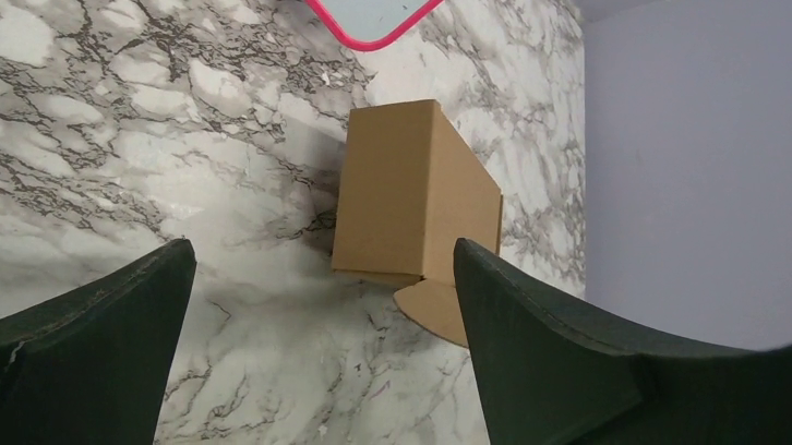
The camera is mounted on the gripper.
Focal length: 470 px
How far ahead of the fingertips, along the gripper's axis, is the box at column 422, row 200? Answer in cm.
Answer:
Roughly 6.2 cm.
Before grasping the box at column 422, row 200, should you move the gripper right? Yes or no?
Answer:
yes
